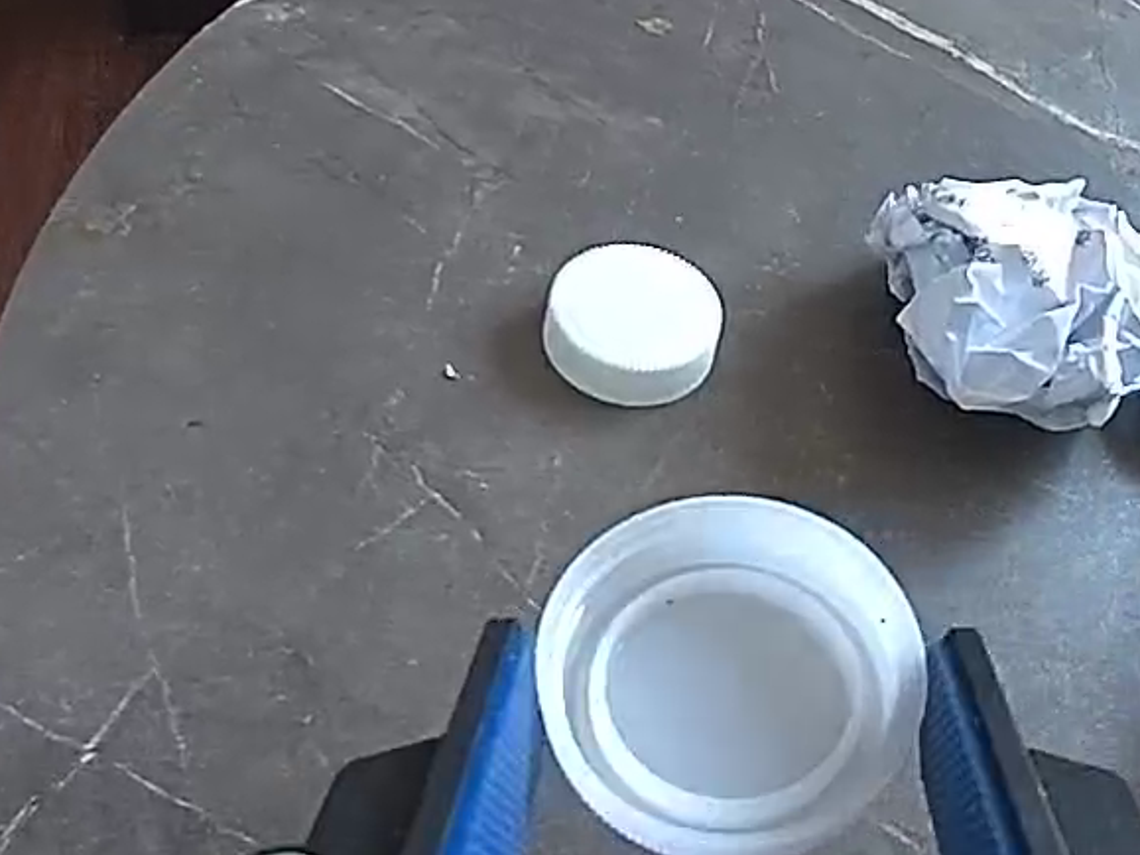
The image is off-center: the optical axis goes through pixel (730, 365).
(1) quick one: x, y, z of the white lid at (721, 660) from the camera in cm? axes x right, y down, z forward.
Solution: -0.1, 3.3, 12.6
